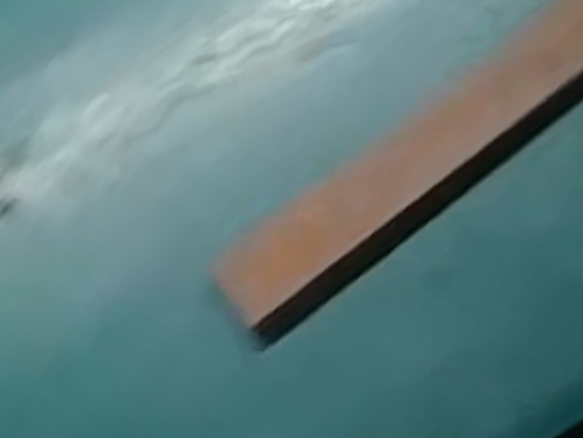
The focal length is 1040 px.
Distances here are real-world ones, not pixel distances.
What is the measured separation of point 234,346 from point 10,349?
8.4 cm

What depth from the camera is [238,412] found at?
1.235ft

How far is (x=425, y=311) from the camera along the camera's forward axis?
384mm

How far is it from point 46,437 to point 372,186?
151mm

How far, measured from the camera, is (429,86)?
40.0 centimetres

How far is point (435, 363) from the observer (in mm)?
378

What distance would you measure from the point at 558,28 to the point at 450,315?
0.117m

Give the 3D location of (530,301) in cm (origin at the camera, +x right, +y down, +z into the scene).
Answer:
(8.8, 3.0, 38.6)

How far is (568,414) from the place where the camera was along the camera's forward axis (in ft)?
1.224

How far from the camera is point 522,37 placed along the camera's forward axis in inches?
15.76

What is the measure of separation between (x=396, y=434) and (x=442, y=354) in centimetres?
3.4

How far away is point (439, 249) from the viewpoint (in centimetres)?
39.1

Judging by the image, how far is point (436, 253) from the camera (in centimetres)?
39.0

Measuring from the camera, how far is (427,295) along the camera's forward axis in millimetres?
386

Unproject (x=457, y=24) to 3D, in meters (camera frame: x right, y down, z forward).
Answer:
(0.065, -0.077, 0.409)

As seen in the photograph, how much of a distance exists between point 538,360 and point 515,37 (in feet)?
0.405

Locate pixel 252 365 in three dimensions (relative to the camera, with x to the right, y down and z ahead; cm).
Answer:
(-1.4, 5.4, 37.9)
